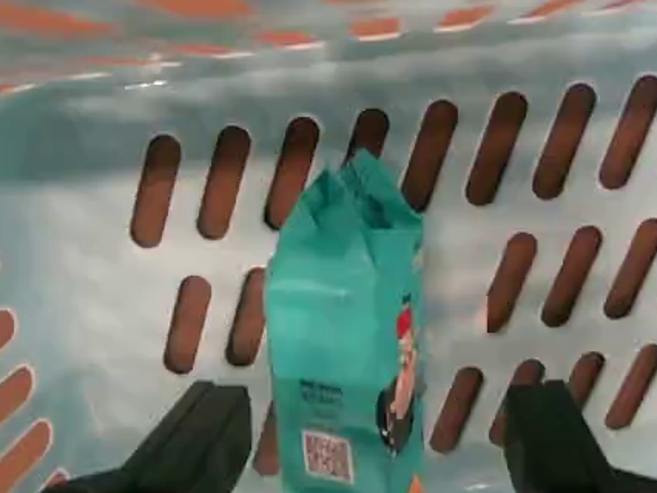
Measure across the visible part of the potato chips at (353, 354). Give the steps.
Real span ~ 4.1 cm
Edge pixels: (269, 354), (417, 354)
Span in pixels = 417 - 269 = 148 px
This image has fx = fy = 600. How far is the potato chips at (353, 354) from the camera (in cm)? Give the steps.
Depth = focal length * real span / span in pixels = 600 * 4.1 / 148 = 16.6 cm
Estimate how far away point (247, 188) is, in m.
0.19
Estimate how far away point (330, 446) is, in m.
0.17
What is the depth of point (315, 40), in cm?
16.8
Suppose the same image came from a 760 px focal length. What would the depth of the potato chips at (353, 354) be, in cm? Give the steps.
Depth = focal length * real span / span in pixels = 760 * 4.1 / 148 = 21.1 cm
